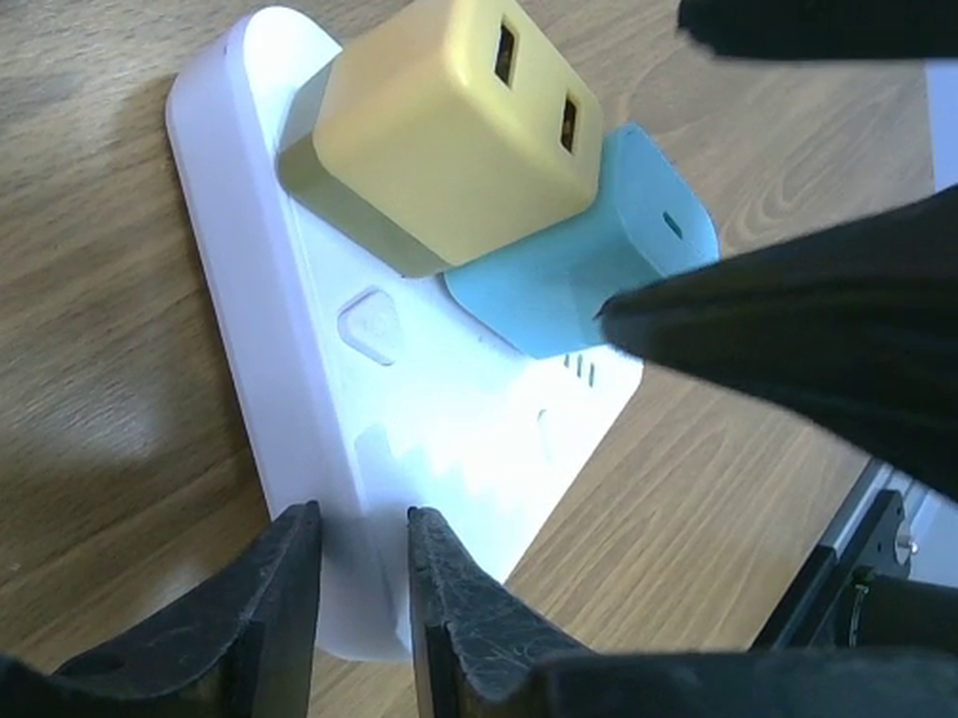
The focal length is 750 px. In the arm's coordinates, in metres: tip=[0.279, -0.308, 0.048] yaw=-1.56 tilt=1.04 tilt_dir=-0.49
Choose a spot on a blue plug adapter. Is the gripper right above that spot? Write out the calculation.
Blue plug adapter: pixel (541, 288)
Where the gripper would land: (362, 518)
Gap right in the image ≈ 0.031 m
Gap up in the image ≈ 0.047 m
Image right, in the arm's axes = (cos(yaw), sin(yaw)) = (cos(-1.56), sin(-1.56)) = (0.011, -1.000)
Image up, in the arm's axes = (-sin(yaw), cos(yaw)) = (1.000, 0.011)
Move = gap right × image right + gap up × image up = 0.031 × (0.011, -1.000) + 0.047 × (1.000, 0.011) = (0.047, -0.030) m
Target = tip + move = (0.279, -0.308) + (0.047, -0.030) = (0.326, -0.338) m
Length of the move = √(0.047² + (-0.030)²) = 0.056 m
Lined up (within 0.02 m)? 0.056 ≥ 0.02, so no
